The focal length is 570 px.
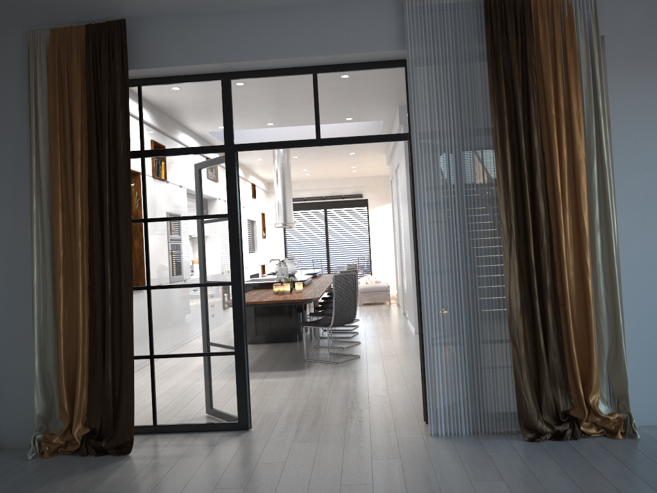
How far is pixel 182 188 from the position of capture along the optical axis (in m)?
4.33

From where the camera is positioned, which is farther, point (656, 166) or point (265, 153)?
point (265, 153)

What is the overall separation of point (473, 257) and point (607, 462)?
1.46 metres

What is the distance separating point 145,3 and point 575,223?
3.30 meters

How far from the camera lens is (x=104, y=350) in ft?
13.2

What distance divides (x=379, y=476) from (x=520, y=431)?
3.92ft

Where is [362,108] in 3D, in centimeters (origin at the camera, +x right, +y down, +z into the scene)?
(26, -92, 427)

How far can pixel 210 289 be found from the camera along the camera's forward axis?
4301 millimetres

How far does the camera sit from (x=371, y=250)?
54.9 feet

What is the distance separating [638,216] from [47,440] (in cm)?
437

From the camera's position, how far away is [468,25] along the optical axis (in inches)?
157

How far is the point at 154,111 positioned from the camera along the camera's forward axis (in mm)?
4360

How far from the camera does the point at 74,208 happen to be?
13.4 feet

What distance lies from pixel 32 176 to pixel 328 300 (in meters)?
5.97

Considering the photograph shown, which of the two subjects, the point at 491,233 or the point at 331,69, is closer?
the point at 491,233

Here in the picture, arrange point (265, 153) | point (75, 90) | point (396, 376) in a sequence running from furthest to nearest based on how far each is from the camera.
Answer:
1. point (265, 153)
2. point (396, 376)
3. point (75, 90)

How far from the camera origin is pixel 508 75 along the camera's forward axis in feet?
12.8

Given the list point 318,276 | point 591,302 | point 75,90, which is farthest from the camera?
point 318,276

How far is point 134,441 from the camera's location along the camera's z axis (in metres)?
4.14

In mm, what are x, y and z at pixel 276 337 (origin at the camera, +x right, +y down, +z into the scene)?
(-743, 1520, 8179)

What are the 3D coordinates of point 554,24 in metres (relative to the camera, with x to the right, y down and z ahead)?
(1.55, -1.43, 3.92)

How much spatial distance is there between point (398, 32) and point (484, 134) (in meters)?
0.95

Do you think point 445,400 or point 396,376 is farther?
point 396,376
